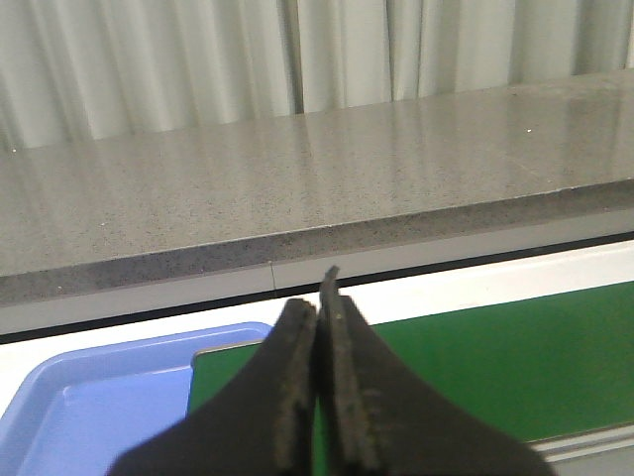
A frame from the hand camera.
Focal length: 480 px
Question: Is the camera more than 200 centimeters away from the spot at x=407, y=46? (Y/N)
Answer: N.

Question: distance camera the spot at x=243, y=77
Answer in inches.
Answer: The estimated depth of the spot at x=243, y=77 from the camera is 46.3 inches.

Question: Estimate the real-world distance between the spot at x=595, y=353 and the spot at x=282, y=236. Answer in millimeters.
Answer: The spot at x=595, y=353 and the spot at x=282, y=236 sit about 347 millimeters from each other.

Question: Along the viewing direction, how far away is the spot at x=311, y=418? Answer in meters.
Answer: Looking through the camera, the spot at x=311, y=418 is about 0.088 meters away.

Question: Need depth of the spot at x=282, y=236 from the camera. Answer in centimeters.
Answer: The camera sees the spot at x=282, y=236 at a depth of 59.8 centimeters.

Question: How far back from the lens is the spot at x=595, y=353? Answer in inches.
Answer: From the viewpoint of this photo, the spot at x=595, y=353 is 15.4 inches away.

